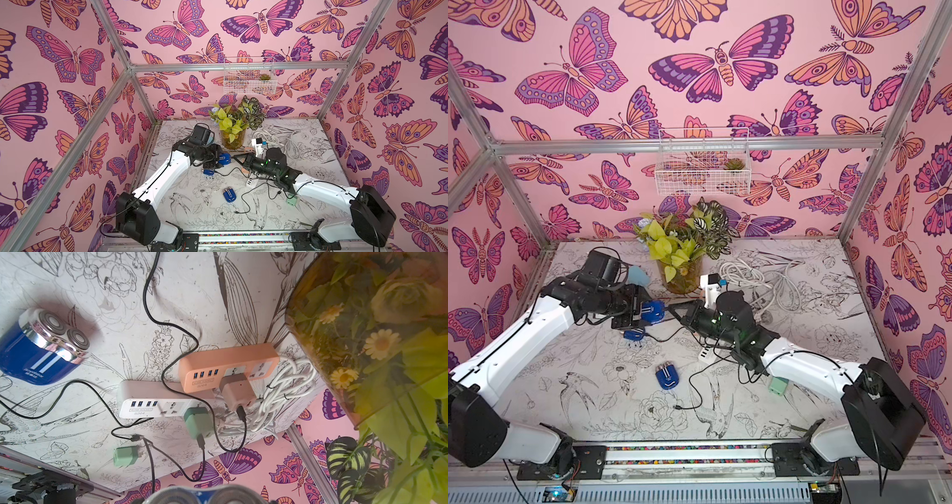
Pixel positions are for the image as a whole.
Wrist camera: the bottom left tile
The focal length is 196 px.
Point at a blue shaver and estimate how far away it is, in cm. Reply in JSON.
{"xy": [38, 350], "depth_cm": 16.9}
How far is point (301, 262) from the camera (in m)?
0.227
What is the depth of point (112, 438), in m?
0.390
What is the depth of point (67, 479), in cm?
44.9
